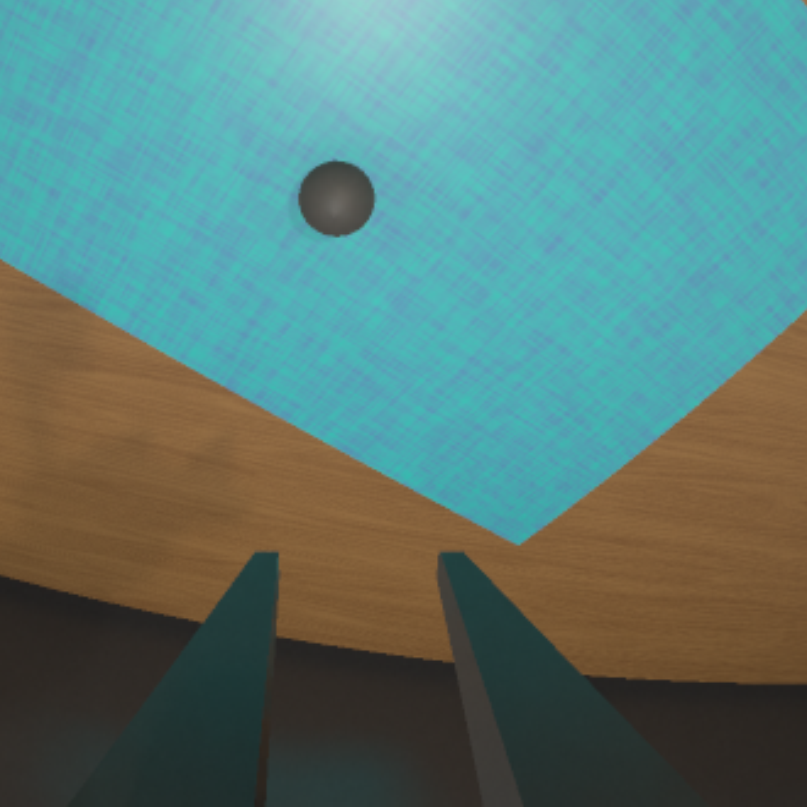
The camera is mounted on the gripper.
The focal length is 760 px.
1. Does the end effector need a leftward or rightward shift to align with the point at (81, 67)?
left
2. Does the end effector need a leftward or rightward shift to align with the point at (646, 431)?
right
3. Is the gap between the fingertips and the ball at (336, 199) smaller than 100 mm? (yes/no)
no
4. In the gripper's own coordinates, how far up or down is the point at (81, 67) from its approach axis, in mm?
up 138 mm
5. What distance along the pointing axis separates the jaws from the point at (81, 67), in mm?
~287 mm
